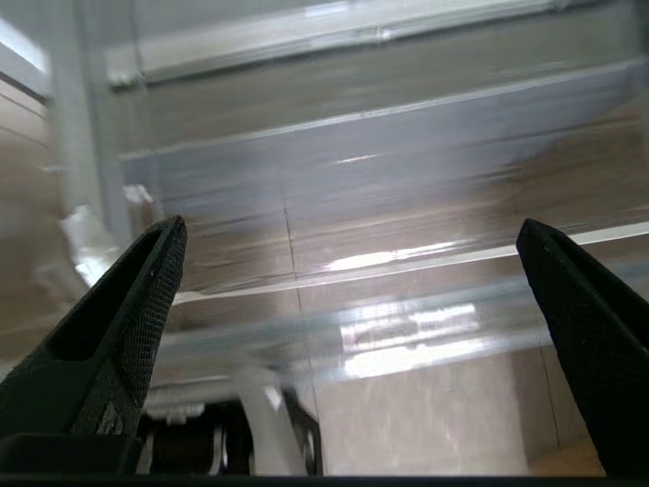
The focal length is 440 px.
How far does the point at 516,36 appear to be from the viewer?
1.279ft

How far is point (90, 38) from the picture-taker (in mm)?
337

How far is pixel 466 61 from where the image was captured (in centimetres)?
39.0

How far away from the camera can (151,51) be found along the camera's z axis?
0.364 meters

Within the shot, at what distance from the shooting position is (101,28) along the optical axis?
0.339 metres
